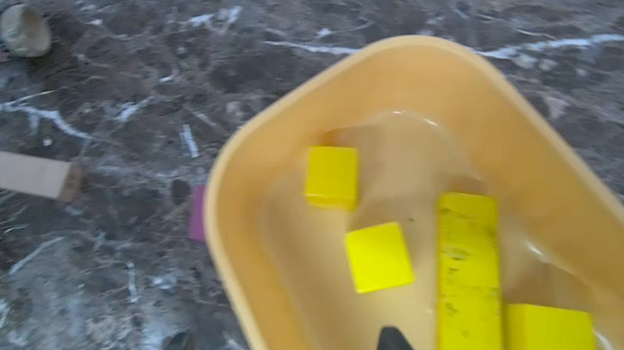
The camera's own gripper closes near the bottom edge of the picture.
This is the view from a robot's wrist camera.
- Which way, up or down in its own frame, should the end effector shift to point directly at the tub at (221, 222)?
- down
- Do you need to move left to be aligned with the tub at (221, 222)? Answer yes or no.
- yes
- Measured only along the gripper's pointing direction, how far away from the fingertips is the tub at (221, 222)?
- around 88 millimetres
